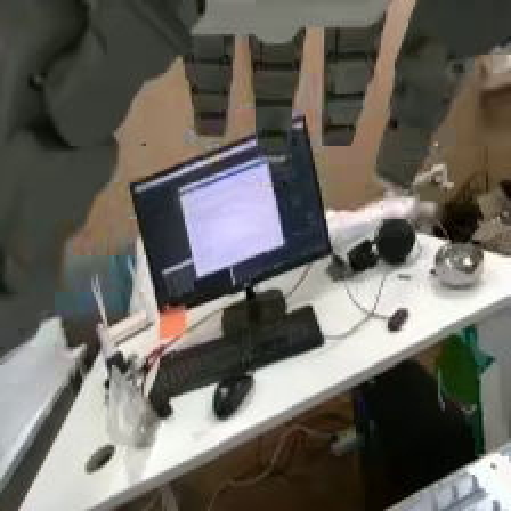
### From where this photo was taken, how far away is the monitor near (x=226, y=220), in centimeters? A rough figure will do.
Around 94 cm.

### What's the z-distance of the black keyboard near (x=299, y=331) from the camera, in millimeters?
About 792 mm from the camera.

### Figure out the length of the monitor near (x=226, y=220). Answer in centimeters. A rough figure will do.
That's around 54 cm.

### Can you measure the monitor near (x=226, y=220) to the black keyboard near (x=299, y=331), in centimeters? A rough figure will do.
roughly 33 cm

